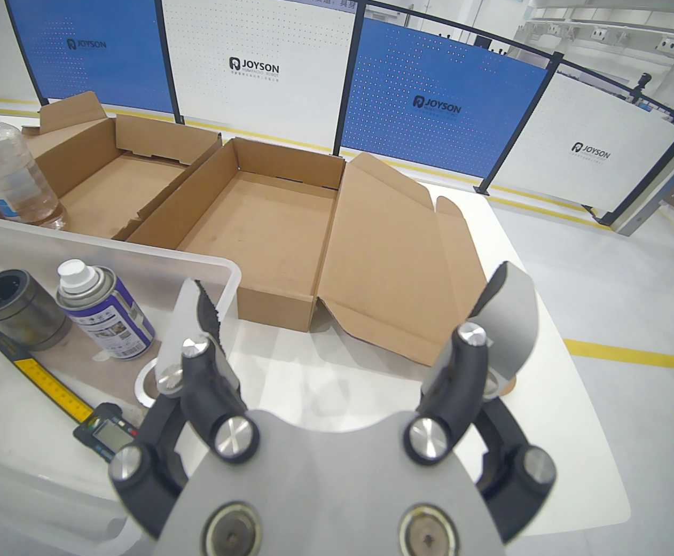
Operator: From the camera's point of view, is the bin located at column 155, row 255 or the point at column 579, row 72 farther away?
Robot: point at column 579, row 72
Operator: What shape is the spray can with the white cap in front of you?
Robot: Cylindrical
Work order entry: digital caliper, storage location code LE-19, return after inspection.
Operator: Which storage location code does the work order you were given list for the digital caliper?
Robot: LE-19
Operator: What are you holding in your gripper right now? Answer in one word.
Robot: Nothing
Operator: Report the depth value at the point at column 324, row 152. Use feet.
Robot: 7.7
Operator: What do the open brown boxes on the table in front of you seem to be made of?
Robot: They seem to be made of cardboard.
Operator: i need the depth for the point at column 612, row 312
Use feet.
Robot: 5.0
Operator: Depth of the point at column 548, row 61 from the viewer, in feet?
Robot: 5.4
